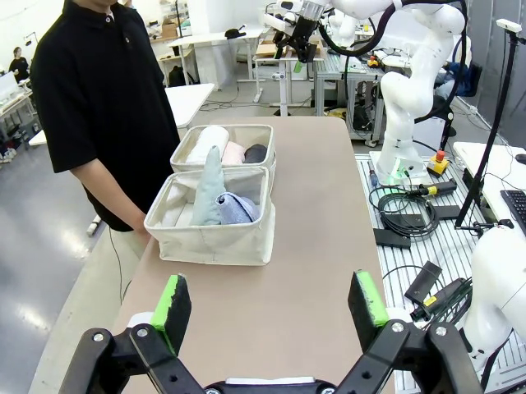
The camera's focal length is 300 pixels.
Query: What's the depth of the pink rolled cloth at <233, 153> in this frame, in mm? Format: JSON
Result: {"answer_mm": 910}
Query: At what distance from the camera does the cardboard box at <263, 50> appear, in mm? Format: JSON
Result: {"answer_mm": 2120}
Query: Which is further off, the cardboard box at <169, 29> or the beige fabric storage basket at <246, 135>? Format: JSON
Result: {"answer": "cardboard box"}
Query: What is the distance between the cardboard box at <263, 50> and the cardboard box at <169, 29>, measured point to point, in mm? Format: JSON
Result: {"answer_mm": 2519}
